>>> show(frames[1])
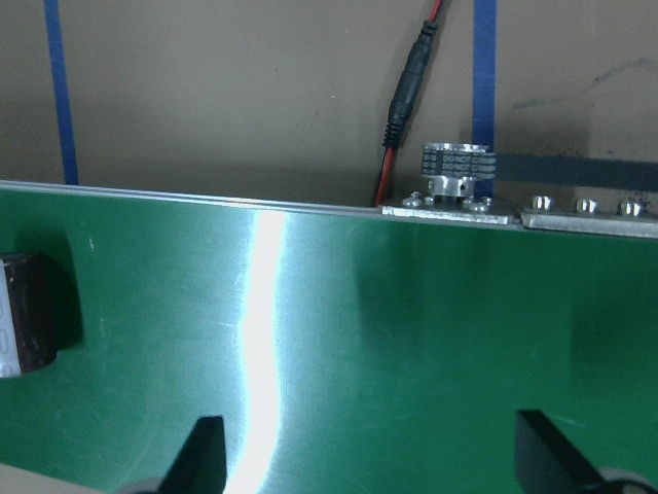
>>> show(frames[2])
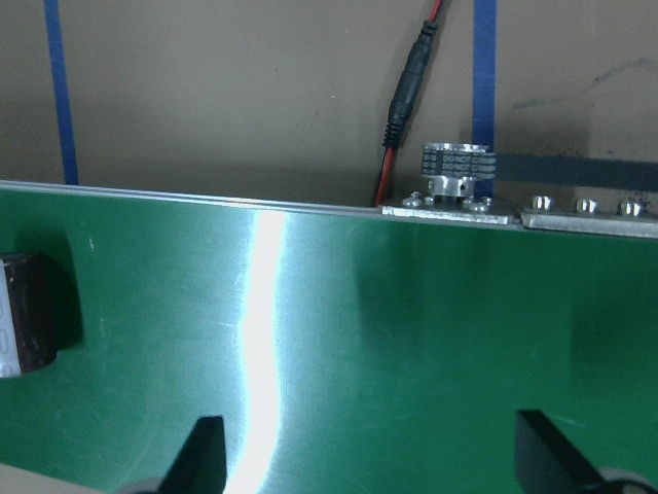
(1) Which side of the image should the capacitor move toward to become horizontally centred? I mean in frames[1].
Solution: right
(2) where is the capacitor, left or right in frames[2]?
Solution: left
